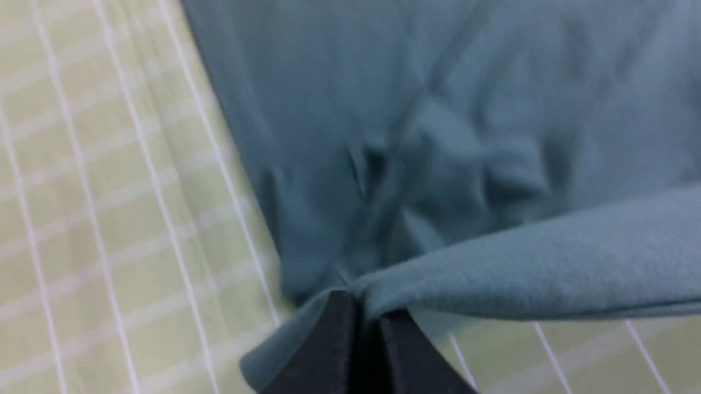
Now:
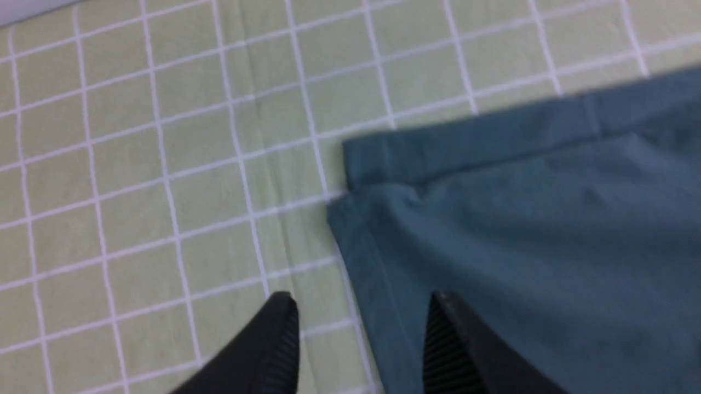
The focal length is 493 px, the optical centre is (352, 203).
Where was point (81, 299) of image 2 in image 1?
out of view
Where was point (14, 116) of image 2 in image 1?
out of view
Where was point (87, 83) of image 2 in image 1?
out of view
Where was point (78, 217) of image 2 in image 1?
out of view
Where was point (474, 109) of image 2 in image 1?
out of view
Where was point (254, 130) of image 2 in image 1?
out of view
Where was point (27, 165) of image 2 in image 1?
out of view
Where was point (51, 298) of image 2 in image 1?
out of view
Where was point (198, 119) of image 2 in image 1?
out of view
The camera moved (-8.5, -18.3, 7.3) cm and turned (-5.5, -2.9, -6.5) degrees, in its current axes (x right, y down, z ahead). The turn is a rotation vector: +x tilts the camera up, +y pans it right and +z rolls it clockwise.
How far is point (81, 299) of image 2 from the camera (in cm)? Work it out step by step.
Same point in image 1: out of view, so can't triangulate
Depth: about 30.5 cm
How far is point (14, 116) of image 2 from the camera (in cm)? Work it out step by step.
Same point in image 1: out of view, so can't triangulate
Depth: about 33.4 cm
